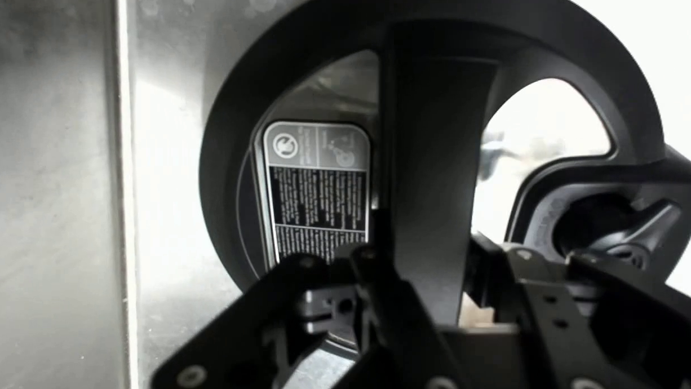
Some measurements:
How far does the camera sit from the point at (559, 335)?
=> The depth is 84mm.
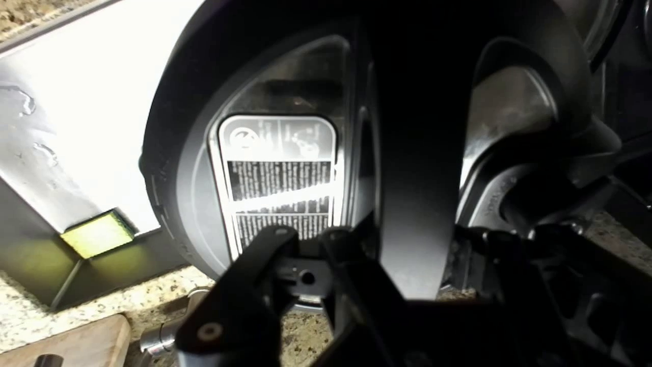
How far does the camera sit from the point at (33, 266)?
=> The depth is 673mm.
